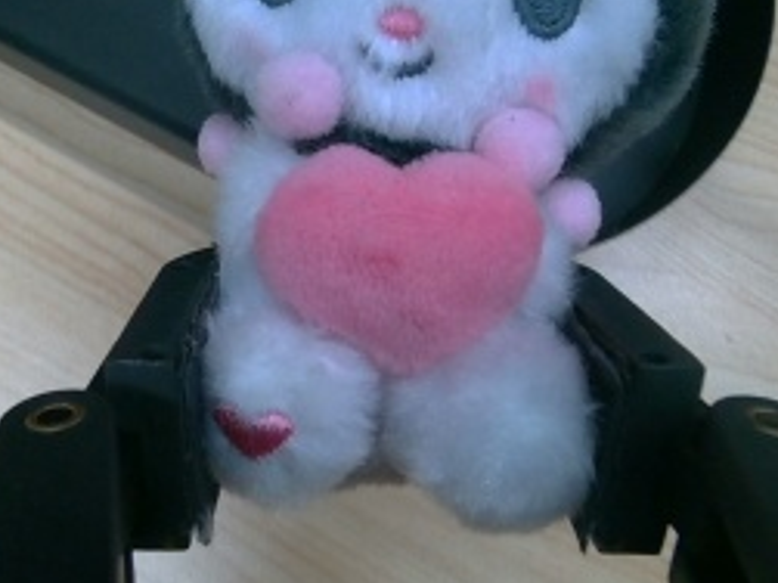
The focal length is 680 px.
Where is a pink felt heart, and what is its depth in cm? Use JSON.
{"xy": [395, 246], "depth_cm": 6.1}
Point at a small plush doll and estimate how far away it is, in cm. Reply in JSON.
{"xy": [444, 44], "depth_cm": 6.5}
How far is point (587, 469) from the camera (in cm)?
7.3
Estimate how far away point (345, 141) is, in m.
0.069
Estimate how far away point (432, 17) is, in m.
0.064
